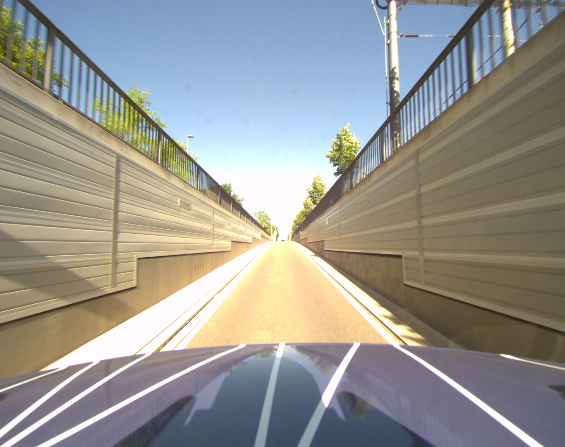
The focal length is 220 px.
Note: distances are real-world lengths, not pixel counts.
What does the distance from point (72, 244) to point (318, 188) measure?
857 inches

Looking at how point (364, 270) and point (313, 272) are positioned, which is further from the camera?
point (313, 272)

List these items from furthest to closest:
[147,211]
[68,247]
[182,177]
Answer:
1. [182,177]
2. [147,211]
3. [68,247]

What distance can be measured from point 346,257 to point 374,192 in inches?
127

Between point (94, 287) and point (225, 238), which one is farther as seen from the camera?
point (225, 238)

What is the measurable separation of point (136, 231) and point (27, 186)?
1.83m

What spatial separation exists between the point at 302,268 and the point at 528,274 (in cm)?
813

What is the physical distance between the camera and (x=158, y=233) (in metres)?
4.82

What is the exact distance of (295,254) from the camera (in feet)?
50.3

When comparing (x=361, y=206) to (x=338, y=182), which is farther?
(x=338, y=182)

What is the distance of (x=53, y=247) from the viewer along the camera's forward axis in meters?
2.64

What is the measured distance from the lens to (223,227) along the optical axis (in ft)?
33.1

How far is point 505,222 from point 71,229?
4.93 m

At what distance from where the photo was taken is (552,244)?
173 centimetres

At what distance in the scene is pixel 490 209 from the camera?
2.25 m

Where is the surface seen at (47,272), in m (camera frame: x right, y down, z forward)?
(-2.73, 0.57, 2.55)

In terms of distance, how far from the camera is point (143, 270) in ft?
14.1

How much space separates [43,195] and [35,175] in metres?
0.22

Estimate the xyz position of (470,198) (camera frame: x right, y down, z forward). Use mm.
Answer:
(2109, -272, 2488)

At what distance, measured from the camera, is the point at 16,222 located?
2.28 metres

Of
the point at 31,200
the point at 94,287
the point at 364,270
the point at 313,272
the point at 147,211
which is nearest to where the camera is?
the point at 31,200

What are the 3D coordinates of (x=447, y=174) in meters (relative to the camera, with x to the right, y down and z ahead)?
(2.11, -0.62, 2.86)

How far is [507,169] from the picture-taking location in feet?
6.89
